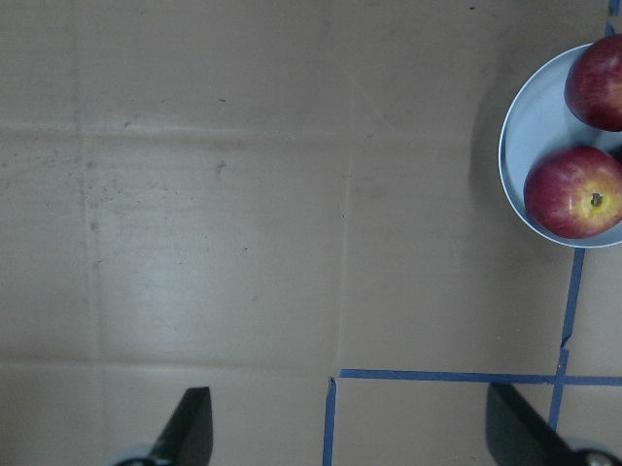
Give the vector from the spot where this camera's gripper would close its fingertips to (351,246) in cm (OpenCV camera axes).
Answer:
(2.7, -4.6, 28.6)

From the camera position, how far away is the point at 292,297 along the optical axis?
1.497 ft

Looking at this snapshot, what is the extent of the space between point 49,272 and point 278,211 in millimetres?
239

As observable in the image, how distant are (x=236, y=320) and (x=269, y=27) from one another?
28.3cm

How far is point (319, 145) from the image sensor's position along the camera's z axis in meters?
0.43

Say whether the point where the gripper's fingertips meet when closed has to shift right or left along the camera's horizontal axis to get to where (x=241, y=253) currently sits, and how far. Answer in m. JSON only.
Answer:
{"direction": "left", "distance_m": 0.082}

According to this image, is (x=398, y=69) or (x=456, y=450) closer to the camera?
(x=398, y=69)

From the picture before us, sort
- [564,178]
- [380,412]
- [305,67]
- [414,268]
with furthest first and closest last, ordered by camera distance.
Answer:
[380,412] → [414,268] → [305,67] → [564,178]

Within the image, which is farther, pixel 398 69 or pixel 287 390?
pixel 287 390

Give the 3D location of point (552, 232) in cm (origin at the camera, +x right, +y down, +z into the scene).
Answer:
(20.9, -0.2, 39.2)

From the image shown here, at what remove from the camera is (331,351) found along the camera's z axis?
467 millimetres

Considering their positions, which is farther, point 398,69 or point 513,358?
point 513,358

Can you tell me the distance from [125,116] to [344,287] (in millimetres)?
267

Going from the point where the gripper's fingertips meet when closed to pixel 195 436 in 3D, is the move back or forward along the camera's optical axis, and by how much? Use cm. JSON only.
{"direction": "back", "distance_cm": 3.3}

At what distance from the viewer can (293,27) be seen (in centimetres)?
40.8

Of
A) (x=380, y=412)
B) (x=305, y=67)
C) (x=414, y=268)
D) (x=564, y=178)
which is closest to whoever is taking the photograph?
(x=564, y=178)

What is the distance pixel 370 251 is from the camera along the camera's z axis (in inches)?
17.63

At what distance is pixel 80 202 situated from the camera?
438 millimetres

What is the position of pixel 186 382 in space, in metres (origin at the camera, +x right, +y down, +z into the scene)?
(-0.132, 0.155, 0.473)

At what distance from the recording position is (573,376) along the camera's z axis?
47.5 centimetres

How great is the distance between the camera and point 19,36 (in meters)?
0.41

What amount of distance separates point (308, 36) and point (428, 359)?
0.34 meters

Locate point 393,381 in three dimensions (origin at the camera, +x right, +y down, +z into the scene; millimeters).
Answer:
(85, 154, 474)

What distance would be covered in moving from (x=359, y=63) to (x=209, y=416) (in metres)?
0.35

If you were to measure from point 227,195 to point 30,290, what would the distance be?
0.738 feet

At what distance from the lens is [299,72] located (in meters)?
0.42

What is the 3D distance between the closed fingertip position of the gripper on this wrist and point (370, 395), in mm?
340
